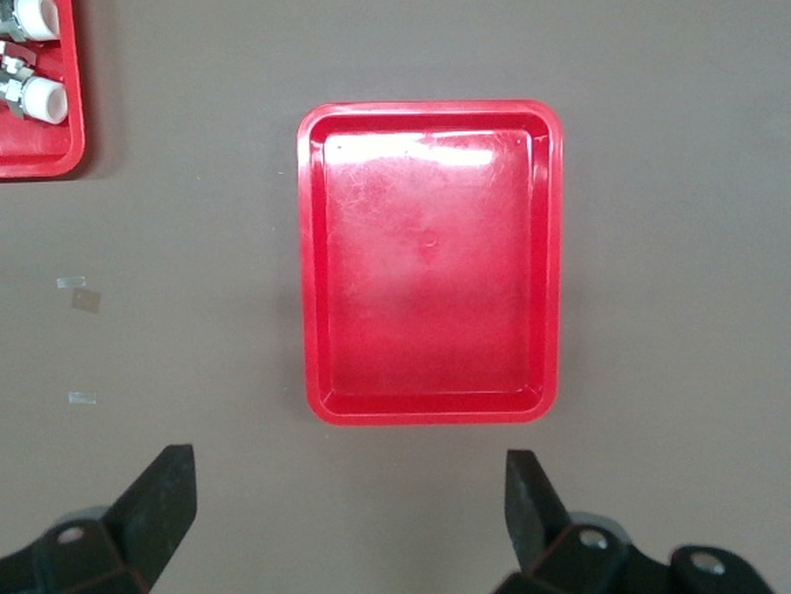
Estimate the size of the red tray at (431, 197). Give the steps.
Actual span ≈ 32.9 cm
Edge pixels: (429, 103), (435, 423)
Span in pixels = √((435 - 429)² + (423 - 103)²) = 320 px
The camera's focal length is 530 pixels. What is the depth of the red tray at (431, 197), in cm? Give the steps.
Depth = focal length · actual span / span in pixels = 530 · 32.9 / 320 = 54.5 cm
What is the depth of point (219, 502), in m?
0.61
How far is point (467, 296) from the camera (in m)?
0.57
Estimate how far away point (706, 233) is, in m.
0.56
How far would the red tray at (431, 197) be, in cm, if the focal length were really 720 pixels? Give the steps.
Depth = focal length · actual span / span in pixels = 720 · 32.9 / 320 = 74.0 cm
